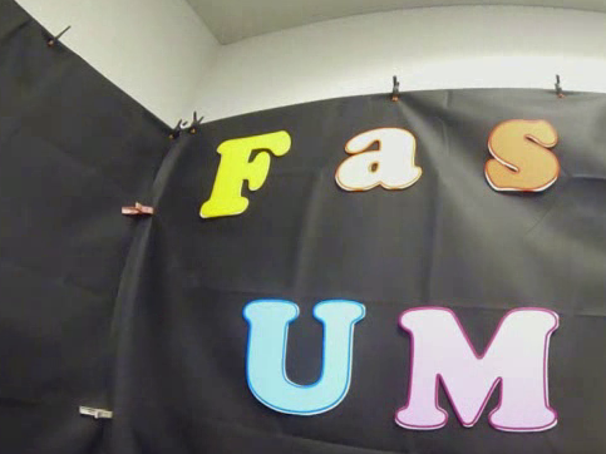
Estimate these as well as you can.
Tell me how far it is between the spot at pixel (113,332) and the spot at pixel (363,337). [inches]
That's roughly 32.8 in.
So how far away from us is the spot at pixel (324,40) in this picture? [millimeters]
The depth is 2421 mm.
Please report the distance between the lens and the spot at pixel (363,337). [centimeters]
88.3 cm from the camera.
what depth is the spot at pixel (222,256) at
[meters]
About 1.179 m.
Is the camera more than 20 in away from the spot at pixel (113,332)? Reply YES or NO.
YES
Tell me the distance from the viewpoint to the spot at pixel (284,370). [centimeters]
Looks like 92.4 cm.
